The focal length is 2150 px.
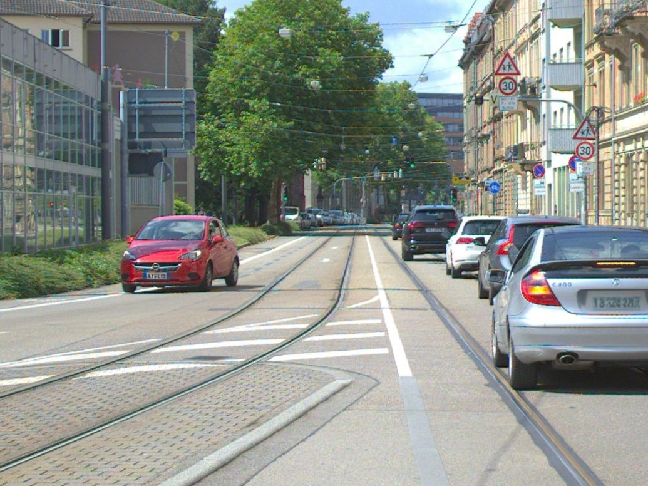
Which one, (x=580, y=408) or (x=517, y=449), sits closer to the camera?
(x=517, y=449)

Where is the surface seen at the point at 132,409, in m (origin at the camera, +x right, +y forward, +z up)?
(-1.48, 16.63, -1.27)

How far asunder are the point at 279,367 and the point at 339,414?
477cm

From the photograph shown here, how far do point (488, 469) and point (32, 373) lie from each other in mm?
8356

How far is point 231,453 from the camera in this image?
538 inches

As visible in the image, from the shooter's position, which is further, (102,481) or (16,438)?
(16,438)

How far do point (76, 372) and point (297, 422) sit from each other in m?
5.45

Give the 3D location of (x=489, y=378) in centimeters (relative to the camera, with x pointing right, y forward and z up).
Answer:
(152, 1962, -123)

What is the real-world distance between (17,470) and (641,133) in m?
64.7

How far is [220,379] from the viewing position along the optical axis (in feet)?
63.9

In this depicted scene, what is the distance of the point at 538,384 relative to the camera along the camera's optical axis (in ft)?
58.8

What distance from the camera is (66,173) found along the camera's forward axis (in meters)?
71.8

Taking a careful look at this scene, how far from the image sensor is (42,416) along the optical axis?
16.2m

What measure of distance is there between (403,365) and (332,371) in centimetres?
119

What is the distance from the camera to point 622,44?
75.7 m

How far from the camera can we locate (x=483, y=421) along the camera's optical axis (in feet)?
51.8

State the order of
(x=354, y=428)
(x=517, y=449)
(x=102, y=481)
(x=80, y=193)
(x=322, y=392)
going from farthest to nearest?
1. (x=80, y=193)
2. (x=322, y=392)
3. (x=354, y=428)
4. (x=517, y=449)
5. (x=102, y=481)

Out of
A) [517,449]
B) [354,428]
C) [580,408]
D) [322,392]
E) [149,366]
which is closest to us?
[517,449]

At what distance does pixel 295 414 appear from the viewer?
16.1 metres

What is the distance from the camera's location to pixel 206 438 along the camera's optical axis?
14603mm

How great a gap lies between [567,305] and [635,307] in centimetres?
56

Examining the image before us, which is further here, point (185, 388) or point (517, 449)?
point (185, 388)

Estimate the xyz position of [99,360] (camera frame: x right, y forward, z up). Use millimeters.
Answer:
(-2318, 22260, -1203)
